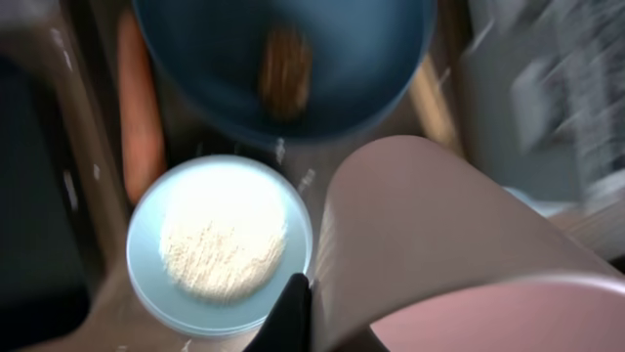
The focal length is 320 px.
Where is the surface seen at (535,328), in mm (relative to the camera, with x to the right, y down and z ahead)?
(63, 43, 89)

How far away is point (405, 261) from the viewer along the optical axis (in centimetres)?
6.0

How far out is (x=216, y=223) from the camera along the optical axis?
0.24 meters

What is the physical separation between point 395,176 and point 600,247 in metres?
0.39

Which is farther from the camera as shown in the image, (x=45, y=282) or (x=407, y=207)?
(x=45, y=282)

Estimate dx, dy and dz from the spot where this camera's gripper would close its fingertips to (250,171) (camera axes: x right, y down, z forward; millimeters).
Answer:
(-42, -37, 119)

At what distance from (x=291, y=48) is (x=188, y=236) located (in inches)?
6.23

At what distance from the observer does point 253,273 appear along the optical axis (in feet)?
0.82

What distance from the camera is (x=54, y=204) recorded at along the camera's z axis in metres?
0.23

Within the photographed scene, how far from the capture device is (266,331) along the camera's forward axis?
61mm

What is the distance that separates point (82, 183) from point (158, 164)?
0.213 ft

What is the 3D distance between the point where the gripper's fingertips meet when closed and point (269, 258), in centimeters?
16.3

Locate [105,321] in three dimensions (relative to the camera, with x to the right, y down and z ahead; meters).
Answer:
(-0.162, 0.112, 0.244)

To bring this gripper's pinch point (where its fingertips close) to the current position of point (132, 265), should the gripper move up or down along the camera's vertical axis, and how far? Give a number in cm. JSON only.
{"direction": "down", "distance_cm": 2.3}

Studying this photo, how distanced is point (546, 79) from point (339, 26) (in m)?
0.16

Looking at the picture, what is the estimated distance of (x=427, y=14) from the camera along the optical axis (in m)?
0.23

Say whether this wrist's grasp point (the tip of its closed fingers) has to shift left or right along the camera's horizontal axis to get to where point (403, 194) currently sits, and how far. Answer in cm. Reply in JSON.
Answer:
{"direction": "right", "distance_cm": 2.5}

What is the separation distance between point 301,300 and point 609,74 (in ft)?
0.86

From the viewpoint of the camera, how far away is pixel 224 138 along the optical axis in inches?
9.86

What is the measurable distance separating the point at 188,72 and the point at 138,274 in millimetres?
138

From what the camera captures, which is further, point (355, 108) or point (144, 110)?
point (355, 108)

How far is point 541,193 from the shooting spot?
25.4cm

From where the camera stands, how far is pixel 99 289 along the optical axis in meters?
0.24

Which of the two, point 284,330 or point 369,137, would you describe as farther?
point 369,137

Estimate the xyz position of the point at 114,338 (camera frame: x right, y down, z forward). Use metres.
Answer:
(-0.157, 0.127, 0.246)
